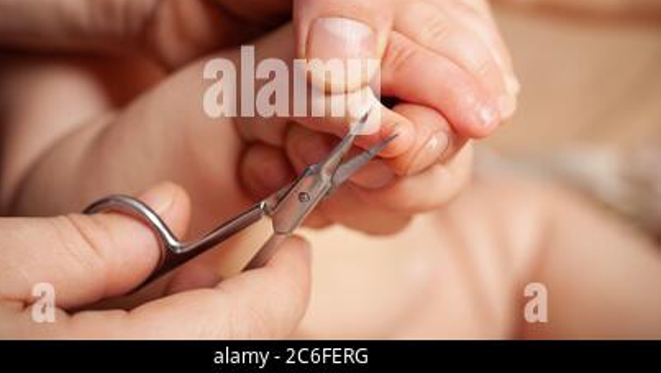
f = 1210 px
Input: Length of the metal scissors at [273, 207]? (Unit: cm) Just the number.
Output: 8.1
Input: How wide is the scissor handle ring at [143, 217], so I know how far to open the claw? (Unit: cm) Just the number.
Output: 2.4
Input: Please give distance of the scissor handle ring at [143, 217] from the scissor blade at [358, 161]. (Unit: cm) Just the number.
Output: 6.2
